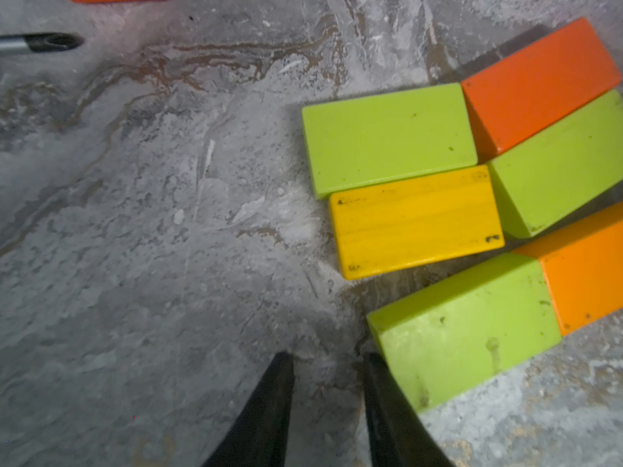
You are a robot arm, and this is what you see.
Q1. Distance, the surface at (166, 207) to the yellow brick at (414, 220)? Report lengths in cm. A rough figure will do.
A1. 9 cm.

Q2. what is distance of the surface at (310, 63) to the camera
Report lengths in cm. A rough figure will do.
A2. 10 cm.

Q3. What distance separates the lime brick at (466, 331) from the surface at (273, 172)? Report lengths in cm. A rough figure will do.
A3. 8 cm.

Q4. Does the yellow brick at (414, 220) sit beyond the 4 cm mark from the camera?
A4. Yep.

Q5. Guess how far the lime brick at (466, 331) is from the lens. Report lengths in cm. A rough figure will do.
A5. 8 cm.

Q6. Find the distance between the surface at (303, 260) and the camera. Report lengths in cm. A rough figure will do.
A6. 10 cm.

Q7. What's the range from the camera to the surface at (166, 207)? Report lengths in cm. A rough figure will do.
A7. 10 cm.

